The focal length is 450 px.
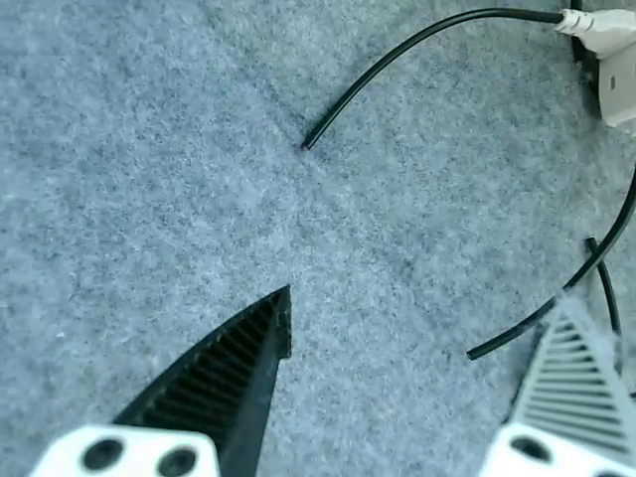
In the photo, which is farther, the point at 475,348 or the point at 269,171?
the point at 475,348

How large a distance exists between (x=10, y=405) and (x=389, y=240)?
0.14 meters

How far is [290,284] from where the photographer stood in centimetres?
16.4

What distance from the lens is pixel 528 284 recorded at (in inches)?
7.79

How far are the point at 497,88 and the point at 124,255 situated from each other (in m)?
0.17

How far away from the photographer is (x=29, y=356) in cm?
13.7

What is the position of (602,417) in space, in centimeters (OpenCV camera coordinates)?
(5.2, 3.2, 8.1)

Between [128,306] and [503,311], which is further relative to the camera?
[503,311]

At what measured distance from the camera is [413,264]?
181mm

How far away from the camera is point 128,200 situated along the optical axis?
5.88 inches

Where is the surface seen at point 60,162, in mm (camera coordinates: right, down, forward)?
(-82, -25, 144)

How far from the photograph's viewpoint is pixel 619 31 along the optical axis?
19.5 cm

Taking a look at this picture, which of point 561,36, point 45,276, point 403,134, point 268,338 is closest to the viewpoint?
point 268,338

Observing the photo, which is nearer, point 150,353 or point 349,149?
point 150,353

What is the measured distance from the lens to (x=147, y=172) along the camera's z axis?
15.2 centimetres

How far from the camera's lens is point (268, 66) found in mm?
168

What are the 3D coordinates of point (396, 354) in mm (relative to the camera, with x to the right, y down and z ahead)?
(30, 45, 175)

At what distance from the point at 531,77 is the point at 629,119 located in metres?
0.05

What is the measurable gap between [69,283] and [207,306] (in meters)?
0.04

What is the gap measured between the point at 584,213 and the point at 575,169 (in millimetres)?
21

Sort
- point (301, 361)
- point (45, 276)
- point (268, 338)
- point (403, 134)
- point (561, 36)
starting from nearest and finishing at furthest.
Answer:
point (268, 338) < point (45, 276) < point (301, 361) < point (403, 134) < point (561, 36)

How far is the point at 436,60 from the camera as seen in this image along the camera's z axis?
19.3 centimetres

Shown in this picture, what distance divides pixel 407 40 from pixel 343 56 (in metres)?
0.03
